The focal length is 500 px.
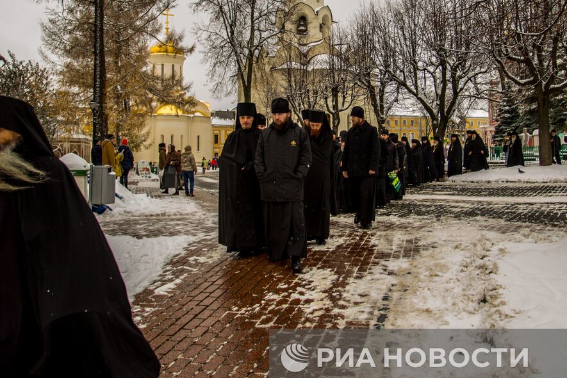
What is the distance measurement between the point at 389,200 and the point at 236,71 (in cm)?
1988

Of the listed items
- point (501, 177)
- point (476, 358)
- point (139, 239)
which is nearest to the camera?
point (476, 358)

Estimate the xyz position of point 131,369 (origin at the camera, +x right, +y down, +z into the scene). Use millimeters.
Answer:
(-886, 1048, 2896)

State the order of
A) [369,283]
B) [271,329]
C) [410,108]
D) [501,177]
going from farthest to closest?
[410,108], [501,177], [369,283], [271,329]

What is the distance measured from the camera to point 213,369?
3531 mm

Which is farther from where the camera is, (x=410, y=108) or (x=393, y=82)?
(x=410, y=108)

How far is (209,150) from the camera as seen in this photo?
68949 mm

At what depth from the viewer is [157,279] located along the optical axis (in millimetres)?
6042

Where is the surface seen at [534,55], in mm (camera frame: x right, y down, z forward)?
(10321, -5511, 20606)

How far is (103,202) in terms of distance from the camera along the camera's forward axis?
1168 cm

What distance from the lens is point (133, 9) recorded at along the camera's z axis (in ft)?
50.6

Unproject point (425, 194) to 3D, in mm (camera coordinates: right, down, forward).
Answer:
(4498, 163, 15929)

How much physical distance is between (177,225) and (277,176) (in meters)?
4.88

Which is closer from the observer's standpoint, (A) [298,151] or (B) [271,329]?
(B) [271,329]

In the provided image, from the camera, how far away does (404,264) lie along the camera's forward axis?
626 cm

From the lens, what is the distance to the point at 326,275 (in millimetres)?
5876

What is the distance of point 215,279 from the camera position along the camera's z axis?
593 centimetres

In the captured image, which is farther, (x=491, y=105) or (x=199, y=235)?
(x=491, y=105)

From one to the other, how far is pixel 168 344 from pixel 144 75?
82.3 feet

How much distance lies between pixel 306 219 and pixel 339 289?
251cm

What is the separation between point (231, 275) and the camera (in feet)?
20.0

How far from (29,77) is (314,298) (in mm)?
22471

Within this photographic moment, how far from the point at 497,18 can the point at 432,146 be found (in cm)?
1518
